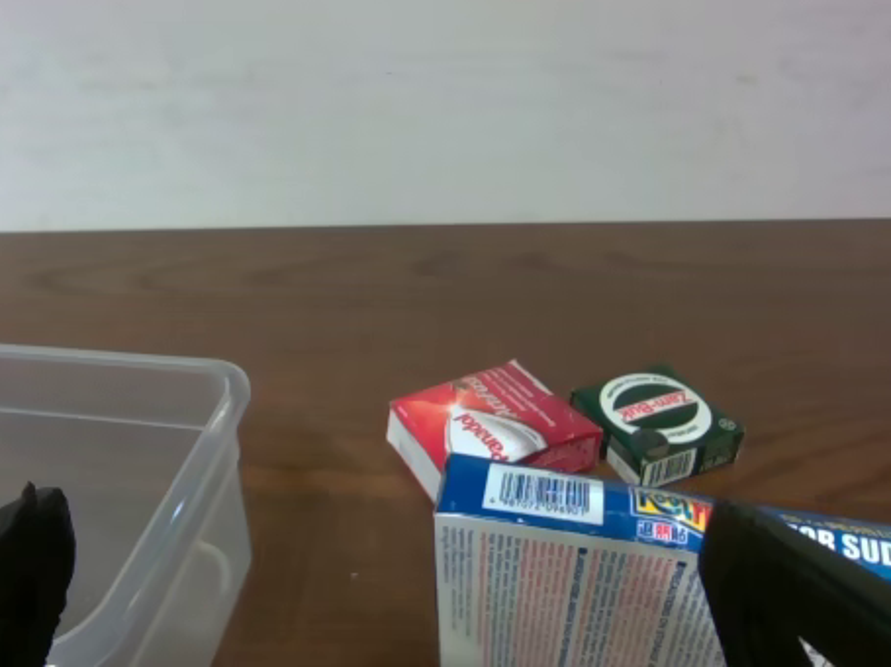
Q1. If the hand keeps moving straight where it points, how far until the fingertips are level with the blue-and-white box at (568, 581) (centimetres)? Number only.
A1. 6.3

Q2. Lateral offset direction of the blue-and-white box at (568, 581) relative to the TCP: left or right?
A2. right

